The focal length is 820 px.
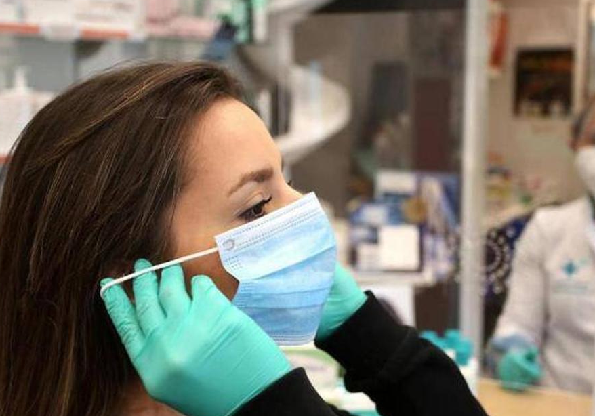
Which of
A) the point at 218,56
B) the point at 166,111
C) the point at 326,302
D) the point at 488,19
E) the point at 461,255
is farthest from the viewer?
the point at 218,56

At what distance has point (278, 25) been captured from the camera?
8.24 feet

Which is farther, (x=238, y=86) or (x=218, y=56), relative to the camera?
(x=218, y=56)

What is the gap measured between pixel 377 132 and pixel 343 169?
0.49 ft

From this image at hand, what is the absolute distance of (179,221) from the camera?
0.98 meters

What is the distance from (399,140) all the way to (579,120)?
513 mm

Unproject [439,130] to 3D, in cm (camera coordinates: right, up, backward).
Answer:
(40, 22, -234)

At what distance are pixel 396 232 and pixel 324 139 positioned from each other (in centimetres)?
38

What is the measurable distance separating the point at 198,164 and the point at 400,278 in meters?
1.18

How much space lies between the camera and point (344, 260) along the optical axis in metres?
2.23

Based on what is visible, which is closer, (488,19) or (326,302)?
(326,302)

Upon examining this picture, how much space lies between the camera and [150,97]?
0.99 metres

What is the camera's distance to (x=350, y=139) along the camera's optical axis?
2.40 m

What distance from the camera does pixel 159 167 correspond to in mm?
960

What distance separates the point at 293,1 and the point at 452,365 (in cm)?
239

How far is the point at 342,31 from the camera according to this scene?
233cm

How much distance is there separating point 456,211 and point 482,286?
26cm

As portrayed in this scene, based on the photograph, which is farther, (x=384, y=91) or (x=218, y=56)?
(x=218, y=56)

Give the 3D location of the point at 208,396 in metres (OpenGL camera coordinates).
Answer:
(-0.09, -0.19, -0.83)

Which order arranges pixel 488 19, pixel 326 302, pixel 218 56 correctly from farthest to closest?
1. pixel 218 56
2. pixel 488 19
3. pixel 326 302

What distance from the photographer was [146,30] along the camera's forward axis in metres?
3.17

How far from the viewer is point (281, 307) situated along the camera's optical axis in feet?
3.55

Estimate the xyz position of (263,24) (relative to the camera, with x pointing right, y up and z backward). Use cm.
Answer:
(-14, 74, -336)
